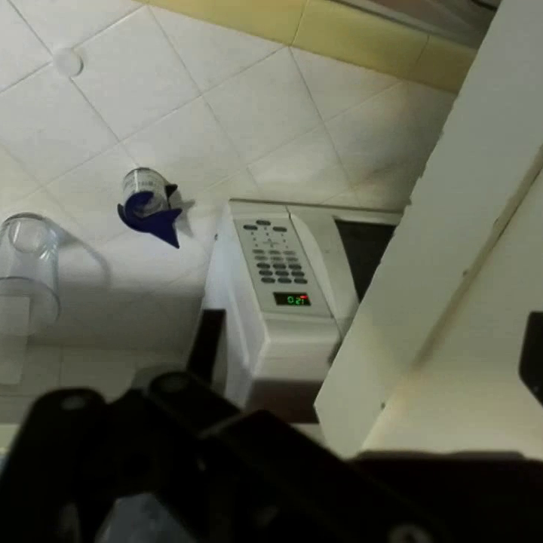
Find the true width of the small cylindrical container. [mm] 71 mm
Which is at a greater distance from the camera, the pale painted cupboard door or the small cylindrical container? the small cylindrical container
